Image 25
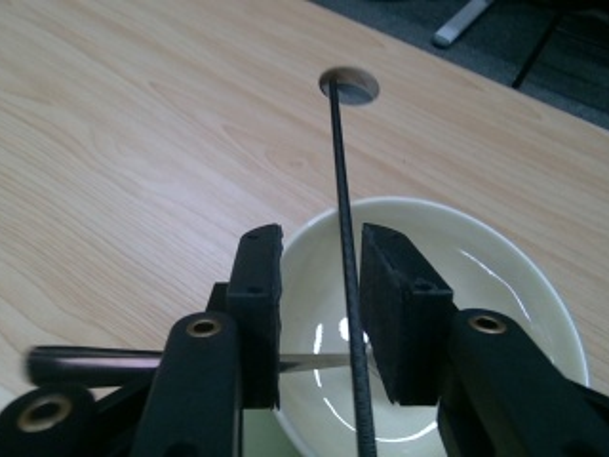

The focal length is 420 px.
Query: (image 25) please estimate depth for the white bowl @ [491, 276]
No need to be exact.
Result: 0.19 m
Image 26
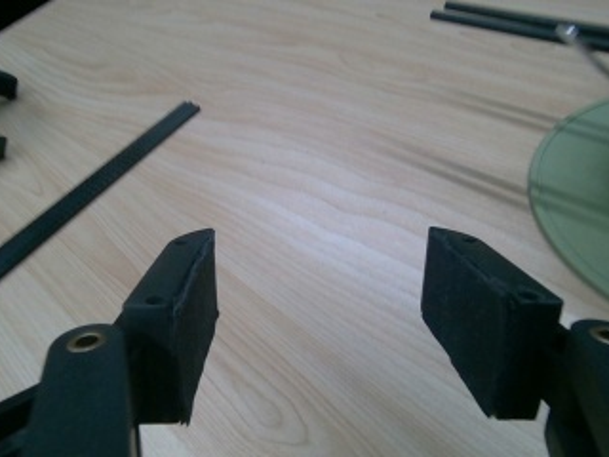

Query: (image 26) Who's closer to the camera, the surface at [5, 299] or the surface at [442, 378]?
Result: the surface at [442, 378]
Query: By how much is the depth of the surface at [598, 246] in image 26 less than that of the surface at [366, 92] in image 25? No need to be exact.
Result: 0.15 m
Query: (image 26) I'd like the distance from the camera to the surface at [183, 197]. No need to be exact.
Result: 0.27 m
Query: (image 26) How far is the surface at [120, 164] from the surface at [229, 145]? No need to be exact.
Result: 0.08 m
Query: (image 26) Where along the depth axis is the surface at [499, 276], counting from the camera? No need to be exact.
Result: 0.08 m
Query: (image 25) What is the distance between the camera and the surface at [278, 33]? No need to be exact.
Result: 0.37 m
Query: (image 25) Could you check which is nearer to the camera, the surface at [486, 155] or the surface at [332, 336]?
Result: the surface at [332, 336]
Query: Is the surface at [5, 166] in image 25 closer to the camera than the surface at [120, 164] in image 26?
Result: yes
